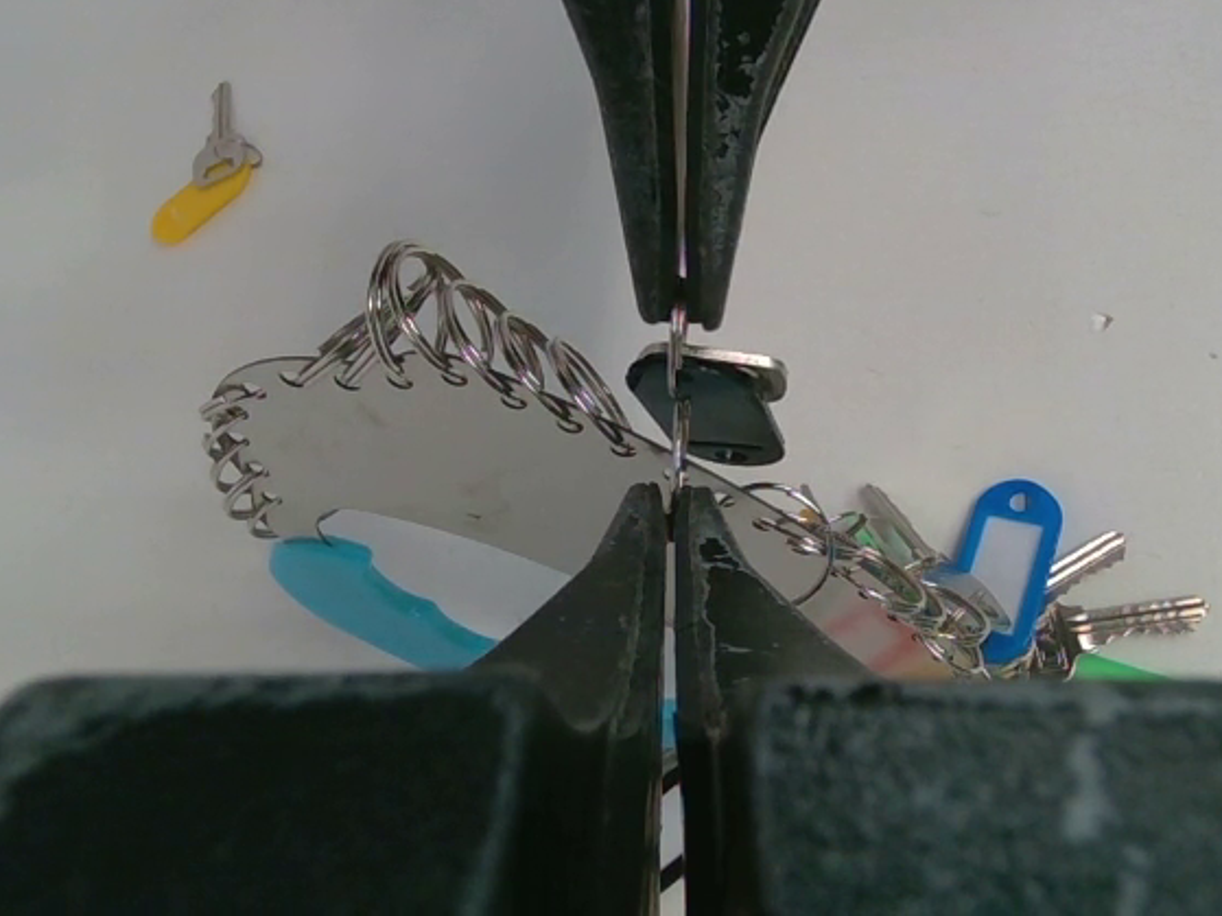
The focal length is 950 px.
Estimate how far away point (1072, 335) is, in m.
0.257
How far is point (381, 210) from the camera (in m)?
0.344
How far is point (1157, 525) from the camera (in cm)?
23.6
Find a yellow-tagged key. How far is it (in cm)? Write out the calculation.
Location: (197, 200)
Endpoints: (154, 237), (244, 165)
Size in pixels = sqrt((244 - 154)^2 + (237 - 165)^2) = 115 px
Actual size ≈ 4.7 cm
Distance from the camera = focal length * actual size / size in pixels = 950 * 4.7 / 115 = 38.8 cm
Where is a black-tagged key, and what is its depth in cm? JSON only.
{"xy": [733, 381], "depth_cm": 14.7}
